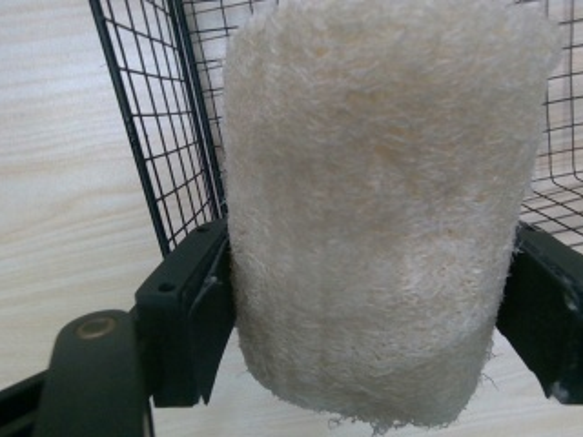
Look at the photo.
Input: distance pixel (456, 153) and pixel (348, 201)
a) 7 centimeters
b) 2 centimeters
c) 4 centimeters
d) 15 centimeters
Output: b
Input: How long would a straight line from pixel (314, 66) to pixel (157, 383) be?
a) 8 centimeters
b) 4 centimeters
c) 6 centimeters
Output: c
Input: Nearer to camera: pixel (348, 201), or pixel (582, 99)?
a) pixel (348, 201)
b) pixel (582, 99)
Output: a
